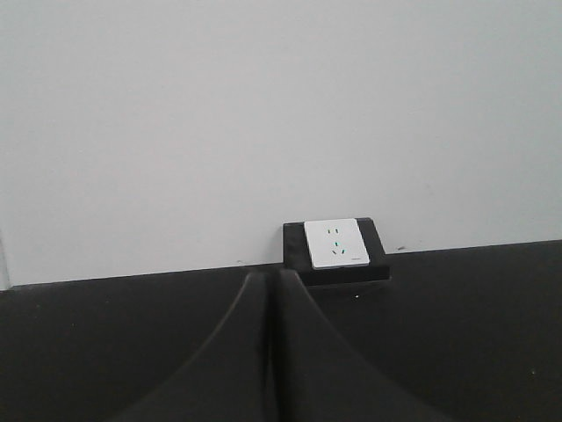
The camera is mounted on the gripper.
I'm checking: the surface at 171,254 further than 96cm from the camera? nope
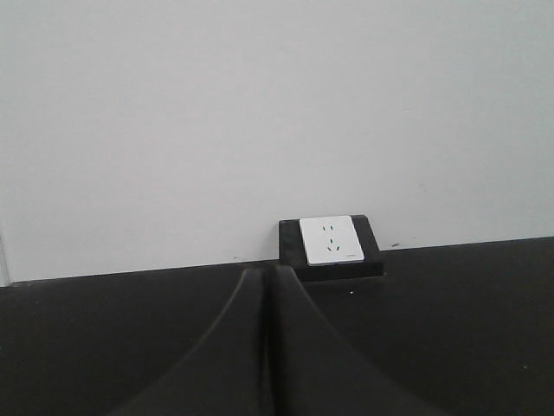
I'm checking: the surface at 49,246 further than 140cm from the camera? nope
